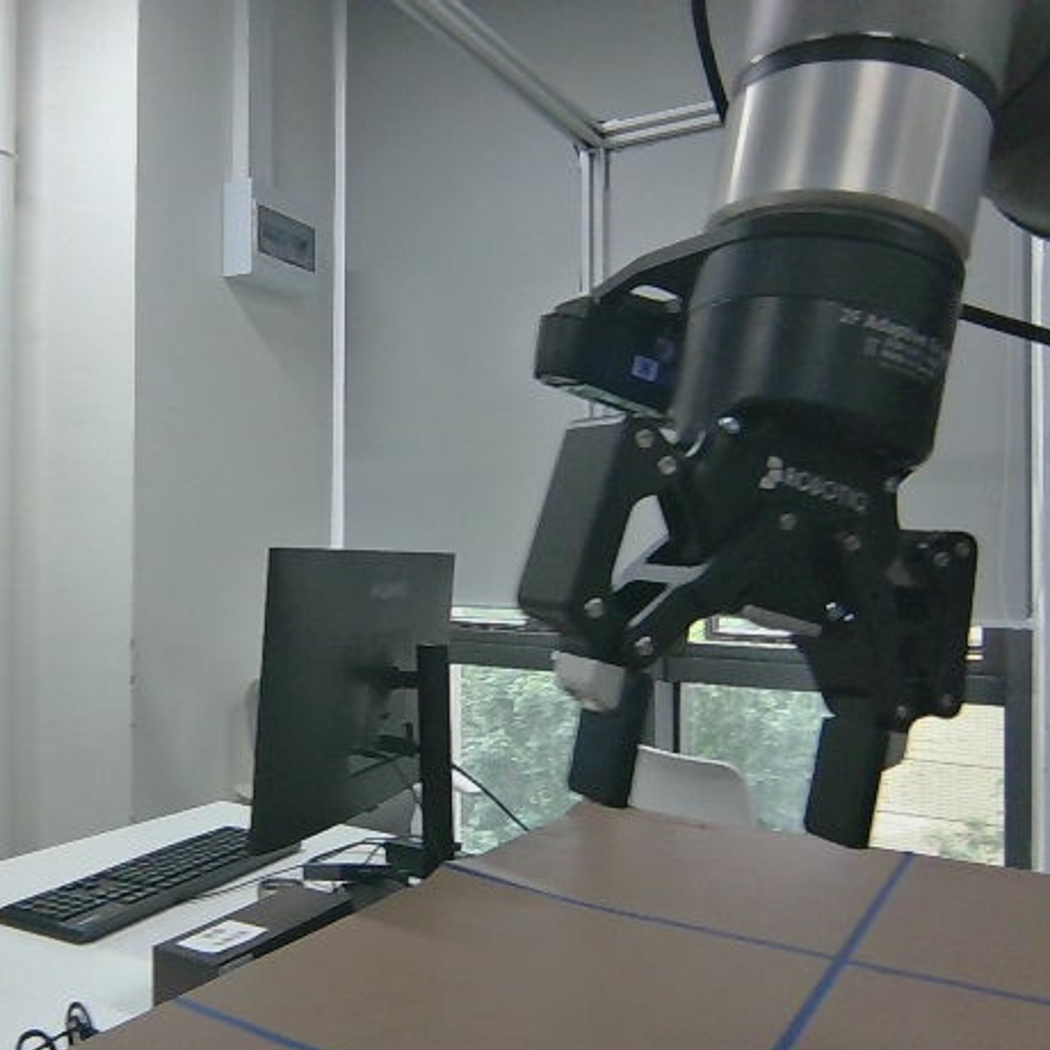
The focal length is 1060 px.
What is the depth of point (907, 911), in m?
1.04
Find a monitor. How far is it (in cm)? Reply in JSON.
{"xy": [354, 628], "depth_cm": 124.7}
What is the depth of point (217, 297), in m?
2.71
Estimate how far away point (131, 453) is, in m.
2.48
